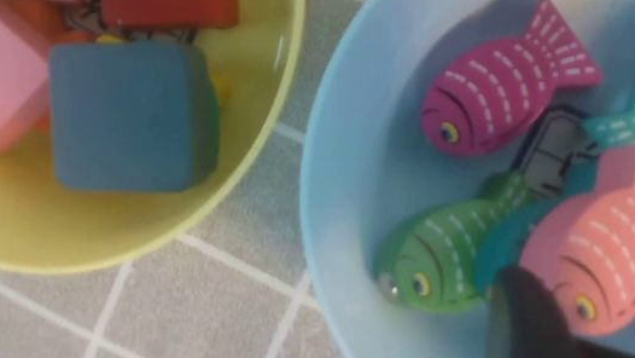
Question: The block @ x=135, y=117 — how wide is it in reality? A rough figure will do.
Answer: Somewhere near 4 cm.

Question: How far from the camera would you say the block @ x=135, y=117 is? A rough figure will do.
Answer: Approximately 16 cm.

